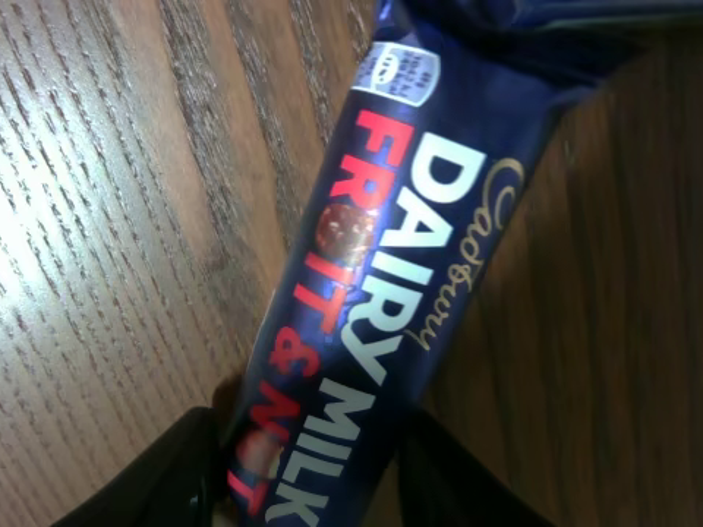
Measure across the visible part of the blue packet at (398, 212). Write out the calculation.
Physical span ≈ 8.9 cm
Edges: (233, 496), (501, 36)
Apparent span = √((501 - 233)² + (496 - 36)²) = 532 px
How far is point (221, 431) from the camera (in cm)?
10.1
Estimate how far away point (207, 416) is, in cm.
9.0
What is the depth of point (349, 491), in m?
0.082
